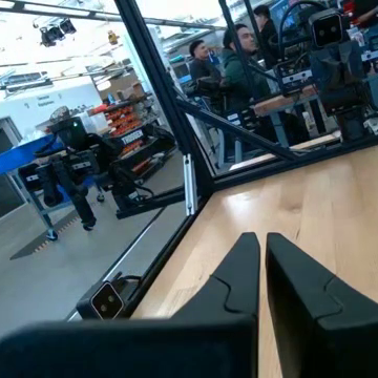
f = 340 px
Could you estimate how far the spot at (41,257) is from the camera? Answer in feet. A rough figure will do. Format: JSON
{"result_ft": 13}
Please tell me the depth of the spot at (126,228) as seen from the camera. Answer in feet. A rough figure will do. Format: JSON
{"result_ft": 12}
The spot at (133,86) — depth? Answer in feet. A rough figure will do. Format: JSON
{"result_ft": 17}
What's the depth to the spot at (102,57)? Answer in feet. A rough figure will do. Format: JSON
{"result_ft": 19}
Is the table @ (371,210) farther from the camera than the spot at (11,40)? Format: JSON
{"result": false}
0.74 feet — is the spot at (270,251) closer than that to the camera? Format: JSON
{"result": true}
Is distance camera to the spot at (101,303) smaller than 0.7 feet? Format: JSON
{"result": false}
